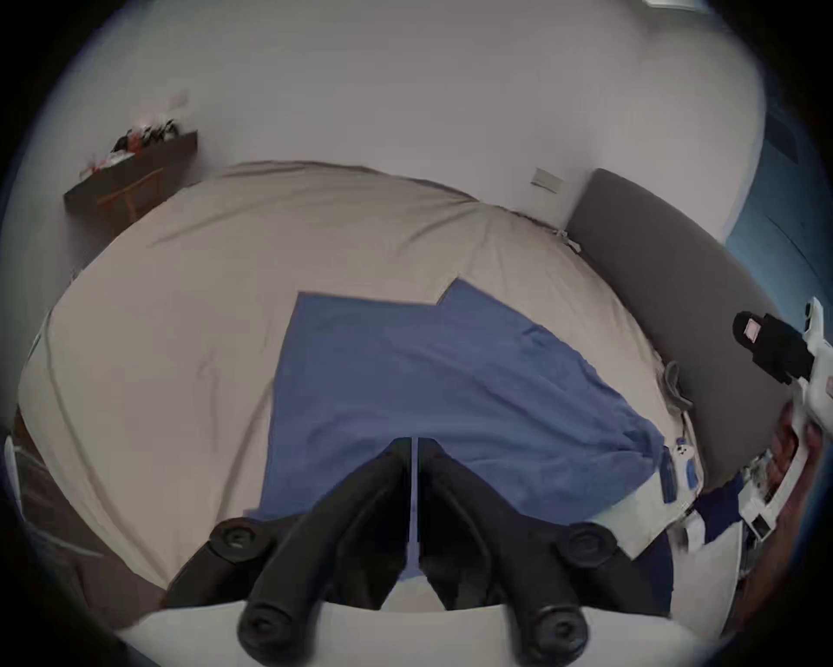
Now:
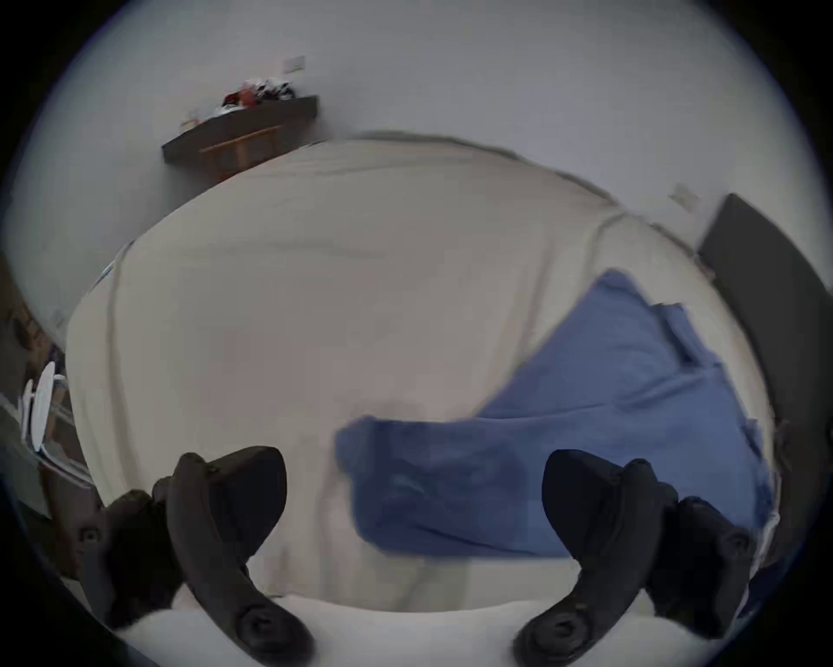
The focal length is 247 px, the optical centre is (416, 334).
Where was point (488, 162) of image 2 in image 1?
[339, 185]
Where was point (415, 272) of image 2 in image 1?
[242, 314]
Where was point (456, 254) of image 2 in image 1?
[274, 292]
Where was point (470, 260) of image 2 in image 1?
[284, 295]
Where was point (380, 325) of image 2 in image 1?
[217, 358]
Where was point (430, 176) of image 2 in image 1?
[276, 214]
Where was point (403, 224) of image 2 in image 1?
[241, 272]
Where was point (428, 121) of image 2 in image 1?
[294, 147]
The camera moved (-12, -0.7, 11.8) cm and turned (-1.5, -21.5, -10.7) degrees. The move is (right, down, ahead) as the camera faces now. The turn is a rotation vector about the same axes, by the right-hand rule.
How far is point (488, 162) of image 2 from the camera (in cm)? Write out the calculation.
In image 1: (339, 185)
Lens distortion: too large to triangulate
Depth ≈ 68.4 cm
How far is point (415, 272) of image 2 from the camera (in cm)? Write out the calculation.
In image 1: (242, 314)
Lens distortion: too large to triangulate
Depth ≈ 26.9 cm
